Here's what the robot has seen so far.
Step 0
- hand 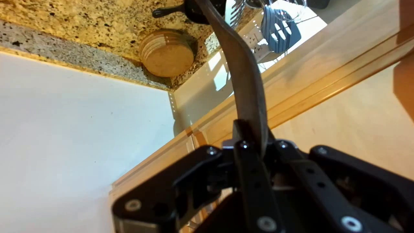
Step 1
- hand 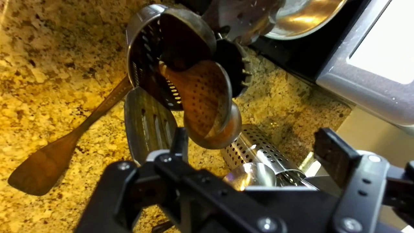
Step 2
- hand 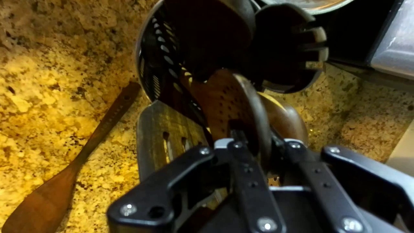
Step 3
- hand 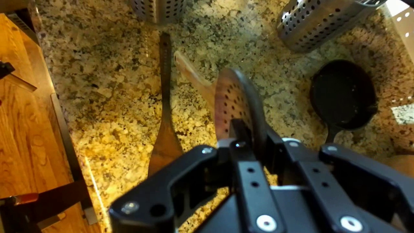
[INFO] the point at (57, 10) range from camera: 44.3 centimeters
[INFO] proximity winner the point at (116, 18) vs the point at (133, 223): the point at (133, 223)
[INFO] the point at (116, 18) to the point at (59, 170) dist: 107.0 centimeters
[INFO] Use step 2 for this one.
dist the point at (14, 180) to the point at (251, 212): 44.6 centimeters
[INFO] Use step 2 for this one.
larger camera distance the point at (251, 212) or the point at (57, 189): the point at (57, 189)
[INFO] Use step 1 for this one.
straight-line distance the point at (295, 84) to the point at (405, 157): 25.8 centimeters
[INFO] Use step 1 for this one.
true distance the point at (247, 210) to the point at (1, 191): 58.6 centimeters
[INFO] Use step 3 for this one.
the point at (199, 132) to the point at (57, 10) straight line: 35.2 centimeters
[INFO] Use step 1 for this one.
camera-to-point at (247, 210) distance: 7.3 centimeters
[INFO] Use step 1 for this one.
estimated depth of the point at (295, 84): 57.6 centimeters
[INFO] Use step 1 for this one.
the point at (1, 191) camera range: 46.6 centimeters
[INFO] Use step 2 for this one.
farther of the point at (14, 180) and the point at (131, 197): the point at (14, 180)
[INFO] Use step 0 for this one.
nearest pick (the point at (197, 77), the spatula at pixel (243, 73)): the spatula at pixel (243, 73)
